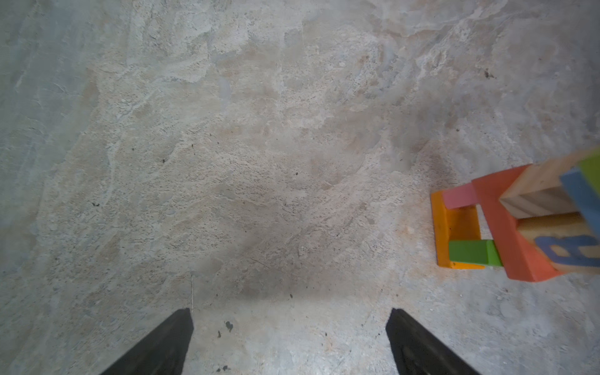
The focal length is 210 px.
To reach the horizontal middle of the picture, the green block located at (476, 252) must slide left.
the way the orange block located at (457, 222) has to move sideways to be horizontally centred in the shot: left.
